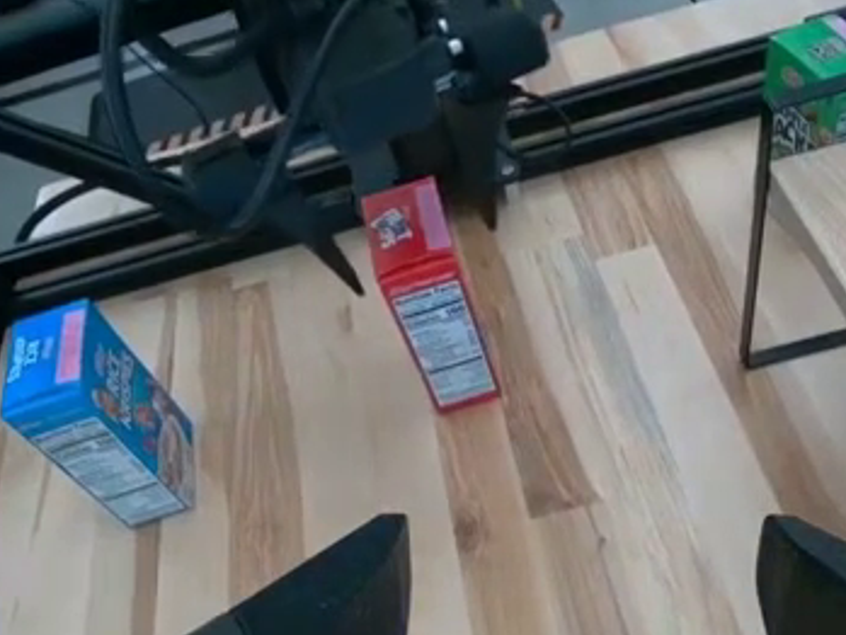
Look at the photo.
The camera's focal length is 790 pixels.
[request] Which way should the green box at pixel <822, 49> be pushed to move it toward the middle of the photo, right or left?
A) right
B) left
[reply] B) left
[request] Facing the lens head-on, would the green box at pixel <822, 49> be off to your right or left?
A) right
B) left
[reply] B) left
